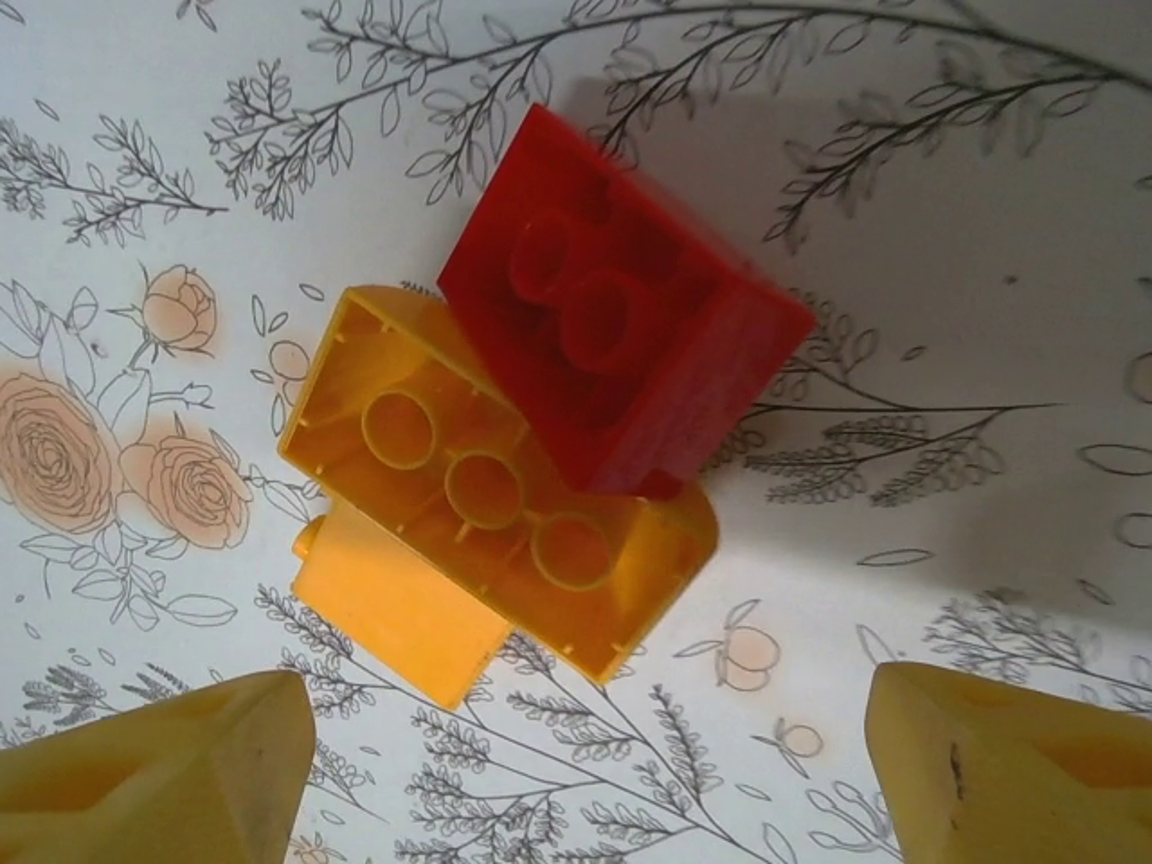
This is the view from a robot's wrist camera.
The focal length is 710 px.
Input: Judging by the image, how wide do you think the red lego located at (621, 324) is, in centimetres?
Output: 3.1
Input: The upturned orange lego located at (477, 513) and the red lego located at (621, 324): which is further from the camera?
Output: upturned orange lego
